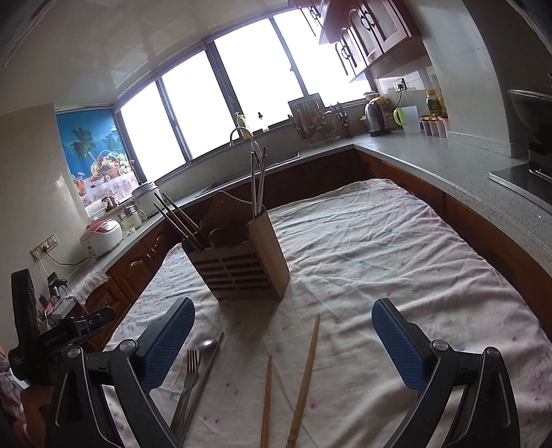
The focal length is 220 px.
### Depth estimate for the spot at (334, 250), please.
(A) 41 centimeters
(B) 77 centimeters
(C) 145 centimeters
A

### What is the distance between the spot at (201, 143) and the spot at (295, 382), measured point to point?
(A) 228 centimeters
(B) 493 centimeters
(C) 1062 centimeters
A

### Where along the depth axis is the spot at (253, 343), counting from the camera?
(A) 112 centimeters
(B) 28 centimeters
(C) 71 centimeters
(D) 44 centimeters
B

